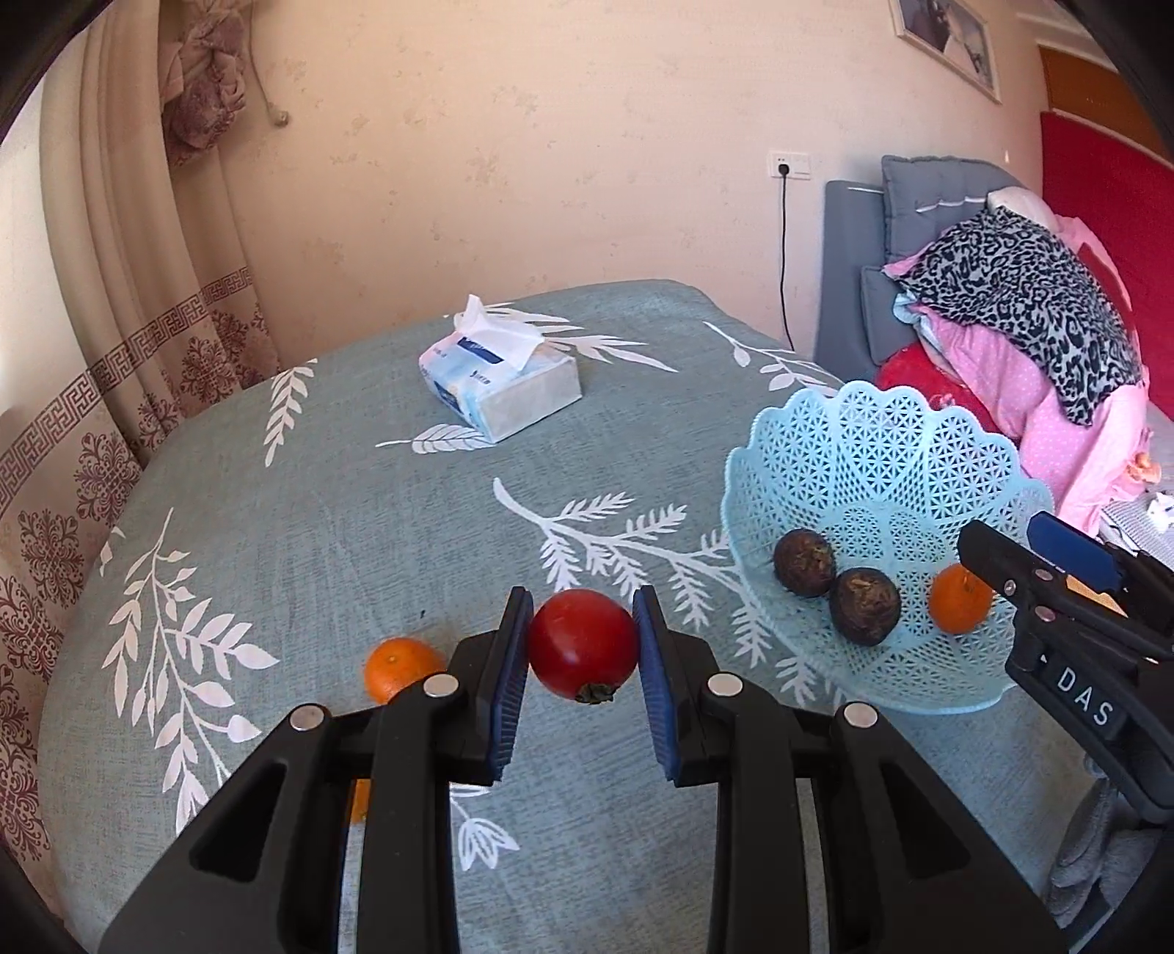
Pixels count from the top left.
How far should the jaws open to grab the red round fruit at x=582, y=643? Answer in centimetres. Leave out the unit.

2.7

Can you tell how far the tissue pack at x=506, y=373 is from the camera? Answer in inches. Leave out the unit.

13.0

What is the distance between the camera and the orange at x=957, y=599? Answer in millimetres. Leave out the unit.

162

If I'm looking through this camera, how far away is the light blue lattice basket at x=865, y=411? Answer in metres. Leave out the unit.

0.257

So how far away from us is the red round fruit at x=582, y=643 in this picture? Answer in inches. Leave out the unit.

3.8

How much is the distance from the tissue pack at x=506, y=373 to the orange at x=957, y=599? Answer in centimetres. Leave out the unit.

33.0

